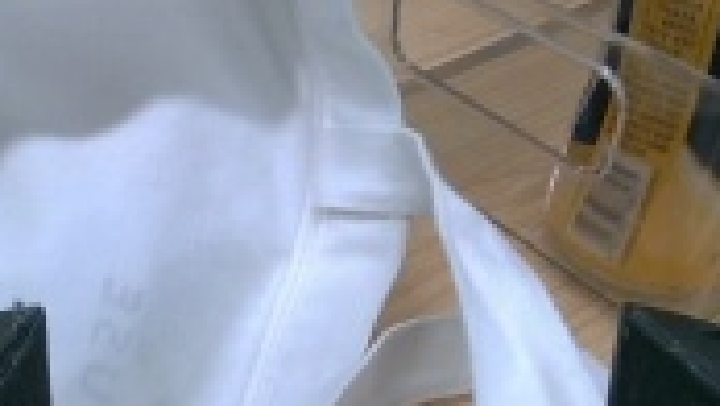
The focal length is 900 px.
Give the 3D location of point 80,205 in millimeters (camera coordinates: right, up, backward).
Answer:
(-67, 0, -211)

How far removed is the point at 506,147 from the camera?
33.6 cm

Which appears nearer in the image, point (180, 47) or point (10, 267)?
point (10, 267)

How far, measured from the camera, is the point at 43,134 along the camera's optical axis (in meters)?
0.23

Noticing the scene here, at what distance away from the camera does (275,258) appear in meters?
0.23

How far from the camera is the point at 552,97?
0.36 metres

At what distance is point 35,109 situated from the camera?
0.23 meters

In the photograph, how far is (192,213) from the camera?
0.22 metres

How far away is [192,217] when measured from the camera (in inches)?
8.75

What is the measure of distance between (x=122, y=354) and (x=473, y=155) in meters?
0.17

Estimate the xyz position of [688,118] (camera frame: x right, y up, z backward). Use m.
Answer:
(0.077, 0.019, -0.230)

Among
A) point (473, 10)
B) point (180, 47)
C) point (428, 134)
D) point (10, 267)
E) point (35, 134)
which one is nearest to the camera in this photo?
point (10, 267)

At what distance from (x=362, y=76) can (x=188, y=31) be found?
56 mm

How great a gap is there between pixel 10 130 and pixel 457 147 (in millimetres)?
165

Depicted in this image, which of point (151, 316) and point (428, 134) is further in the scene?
point (428, 134)

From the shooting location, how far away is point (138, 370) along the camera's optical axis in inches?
7.62

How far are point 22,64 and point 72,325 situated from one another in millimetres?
89

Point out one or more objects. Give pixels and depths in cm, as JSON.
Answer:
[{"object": "bottle", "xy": [701, 31], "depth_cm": 22.1}]
